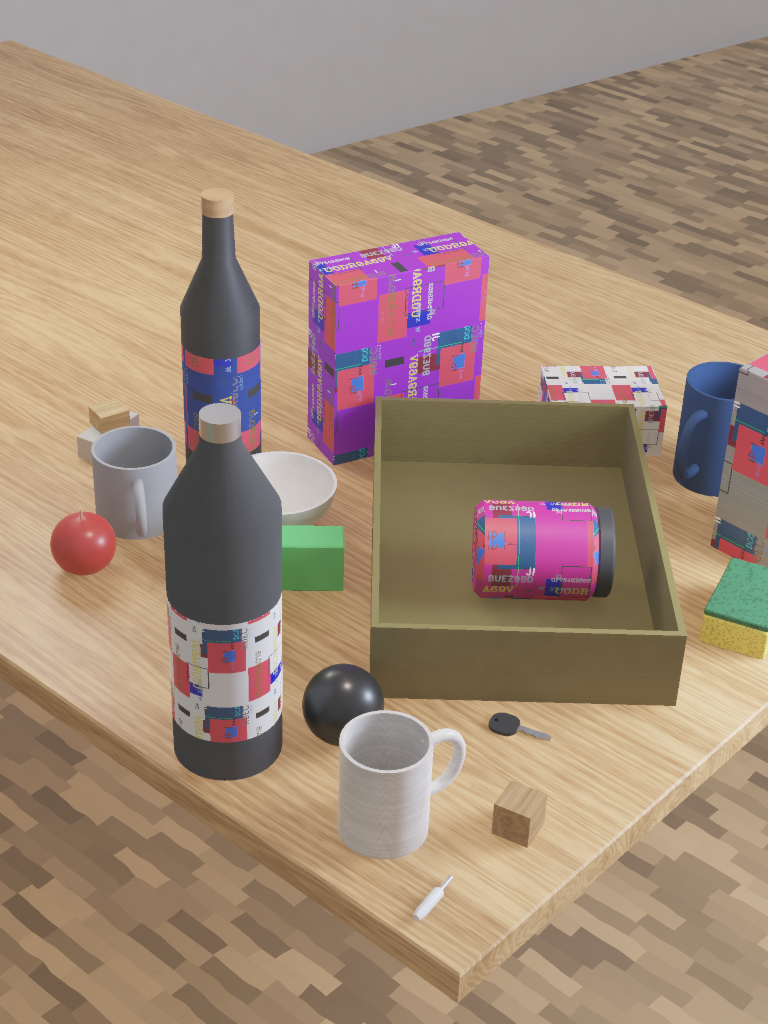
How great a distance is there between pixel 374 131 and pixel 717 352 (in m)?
2.93

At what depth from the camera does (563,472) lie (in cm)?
175.6

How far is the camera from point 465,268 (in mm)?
1706

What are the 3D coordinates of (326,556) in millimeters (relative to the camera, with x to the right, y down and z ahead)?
(-52, 40, 1555)

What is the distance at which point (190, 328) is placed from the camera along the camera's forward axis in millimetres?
1620

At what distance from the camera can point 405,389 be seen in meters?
1.75

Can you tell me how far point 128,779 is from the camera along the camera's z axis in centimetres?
258.7

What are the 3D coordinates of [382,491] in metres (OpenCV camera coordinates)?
(-0.002, -0.020, 1.715)

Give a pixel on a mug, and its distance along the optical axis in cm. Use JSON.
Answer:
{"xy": [133, 488], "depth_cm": 159.0}

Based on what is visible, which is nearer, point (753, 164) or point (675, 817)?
point (675, 817)

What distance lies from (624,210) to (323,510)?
116.60 inches

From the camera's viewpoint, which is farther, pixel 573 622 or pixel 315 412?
pixel 315 412

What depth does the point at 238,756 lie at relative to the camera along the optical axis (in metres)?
1.35

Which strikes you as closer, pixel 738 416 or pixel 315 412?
pixel 738 416

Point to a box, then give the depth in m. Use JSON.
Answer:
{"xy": [391, 334], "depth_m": 1.705}

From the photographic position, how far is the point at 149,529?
5.364 feet

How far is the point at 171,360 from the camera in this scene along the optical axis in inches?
76.08

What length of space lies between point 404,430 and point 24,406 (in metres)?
0.42

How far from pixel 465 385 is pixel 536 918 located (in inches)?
26.50
